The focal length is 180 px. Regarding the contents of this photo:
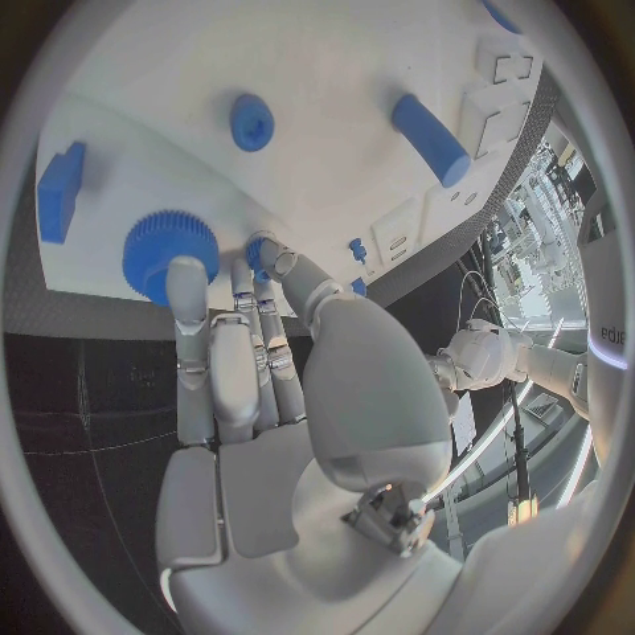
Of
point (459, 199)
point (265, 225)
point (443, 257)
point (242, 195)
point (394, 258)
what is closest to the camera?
point (242, 195)

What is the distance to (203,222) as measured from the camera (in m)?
0.09

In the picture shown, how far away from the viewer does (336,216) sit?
0.439 feet

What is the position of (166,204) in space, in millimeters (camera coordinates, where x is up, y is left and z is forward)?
(46, 74, 65)

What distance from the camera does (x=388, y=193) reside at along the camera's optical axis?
132 millimetres

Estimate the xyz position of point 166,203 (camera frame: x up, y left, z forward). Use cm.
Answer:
(4.6, 7.4, 6.5)

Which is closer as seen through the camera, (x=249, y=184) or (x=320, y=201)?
(x=249, y=184)

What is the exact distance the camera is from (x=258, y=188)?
0.07 m

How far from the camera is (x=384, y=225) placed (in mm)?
162

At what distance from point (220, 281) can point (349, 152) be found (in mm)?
126

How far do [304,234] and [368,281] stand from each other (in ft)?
0.71

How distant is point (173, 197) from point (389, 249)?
22.4cm

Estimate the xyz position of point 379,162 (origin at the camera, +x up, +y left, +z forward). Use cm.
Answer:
(7.3, -3.9, 8.6)

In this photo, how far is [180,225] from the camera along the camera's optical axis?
73 millimetres

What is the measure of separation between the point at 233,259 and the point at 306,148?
88mm

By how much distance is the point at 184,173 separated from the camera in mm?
60

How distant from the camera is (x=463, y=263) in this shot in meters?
0.60

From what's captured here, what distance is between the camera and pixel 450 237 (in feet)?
0.94

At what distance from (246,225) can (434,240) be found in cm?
31.0

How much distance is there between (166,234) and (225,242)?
44mm

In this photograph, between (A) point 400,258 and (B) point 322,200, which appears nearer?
(B) point 322,200

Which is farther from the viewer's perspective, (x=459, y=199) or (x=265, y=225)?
(x=459, y=199)

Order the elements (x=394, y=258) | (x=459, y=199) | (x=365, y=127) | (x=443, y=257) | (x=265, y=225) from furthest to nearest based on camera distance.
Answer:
(x=443, y=257)
(x=394, y=258)
(x=459, y=199)
(x=265, y=225)
(x=365, y=127)
